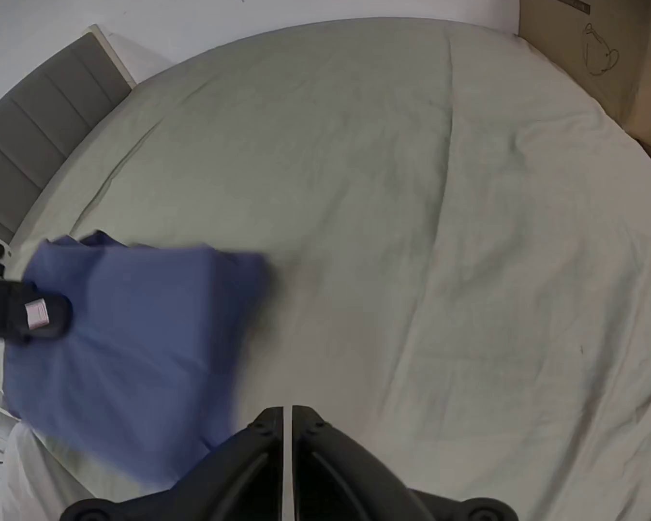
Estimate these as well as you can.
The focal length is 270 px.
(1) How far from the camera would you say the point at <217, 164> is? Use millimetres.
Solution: ~298 mm
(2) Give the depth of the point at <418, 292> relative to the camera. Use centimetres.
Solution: ~17.9 cm
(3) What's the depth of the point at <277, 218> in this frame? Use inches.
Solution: ~9.2 in
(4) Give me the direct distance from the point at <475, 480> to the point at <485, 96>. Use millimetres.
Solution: ~432 mm
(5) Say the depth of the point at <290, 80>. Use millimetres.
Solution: ~400 mm
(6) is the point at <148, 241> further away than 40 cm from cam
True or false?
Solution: False
